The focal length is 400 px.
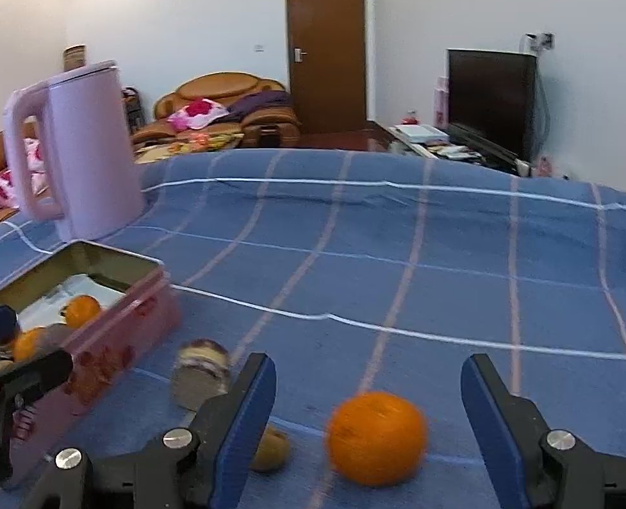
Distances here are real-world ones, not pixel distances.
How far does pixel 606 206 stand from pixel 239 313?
1.137 ft

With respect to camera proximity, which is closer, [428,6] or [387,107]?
[428,6]

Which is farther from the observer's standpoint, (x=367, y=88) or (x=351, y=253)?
(x=367, y=88)

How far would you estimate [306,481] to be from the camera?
16.9 centimetres

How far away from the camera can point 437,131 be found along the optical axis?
83.00 inches

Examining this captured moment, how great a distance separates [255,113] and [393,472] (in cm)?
345.9

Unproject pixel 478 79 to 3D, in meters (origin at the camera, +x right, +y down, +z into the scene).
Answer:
(0.763, -0.841, 1.615)

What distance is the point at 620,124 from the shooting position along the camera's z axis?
96.3 centimetres

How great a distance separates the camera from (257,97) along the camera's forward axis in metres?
3.424

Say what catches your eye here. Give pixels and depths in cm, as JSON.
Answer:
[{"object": "lilac kettle", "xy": [90, 151], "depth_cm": 41.6}, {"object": "pink tin", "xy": [118, 331], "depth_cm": 23.7}, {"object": "blue tablecloth", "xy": [490, 279], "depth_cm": 30.1}]

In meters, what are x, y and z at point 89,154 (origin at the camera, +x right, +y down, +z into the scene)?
(-0.278, -0.121, 0.416)

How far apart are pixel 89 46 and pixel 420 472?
16.160 ft

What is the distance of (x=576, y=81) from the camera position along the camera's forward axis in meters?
1.140

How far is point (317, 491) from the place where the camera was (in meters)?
0.163

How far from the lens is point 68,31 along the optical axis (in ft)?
11.046

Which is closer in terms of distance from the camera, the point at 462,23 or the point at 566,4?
the point at 566,4

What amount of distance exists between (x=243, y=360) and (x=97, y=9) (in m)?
4.845

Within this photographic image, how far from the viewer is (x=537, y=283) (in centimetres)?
29.1
